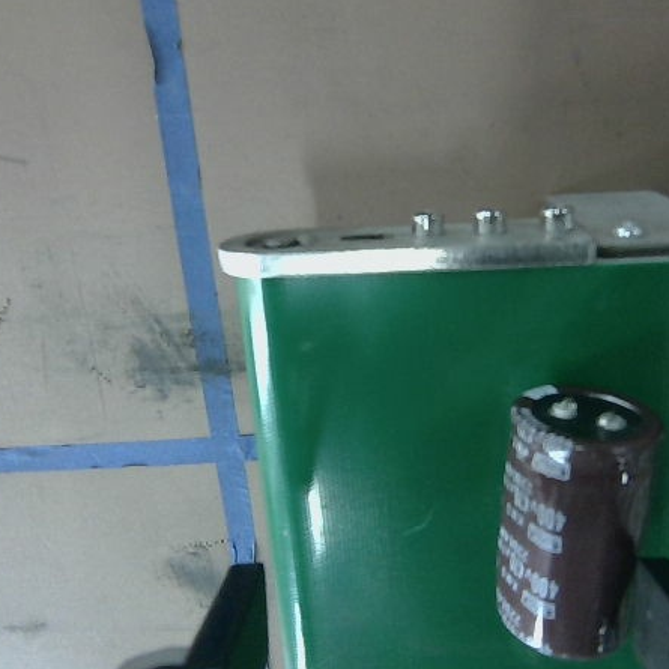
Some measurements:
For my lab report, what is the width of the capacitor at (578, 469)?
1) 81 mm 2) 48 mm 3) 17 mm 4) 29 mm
4

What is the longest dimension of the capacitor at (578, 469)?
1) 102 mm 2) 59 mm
2

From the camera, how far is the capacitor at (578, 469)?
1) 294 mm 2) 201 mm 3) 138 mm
3

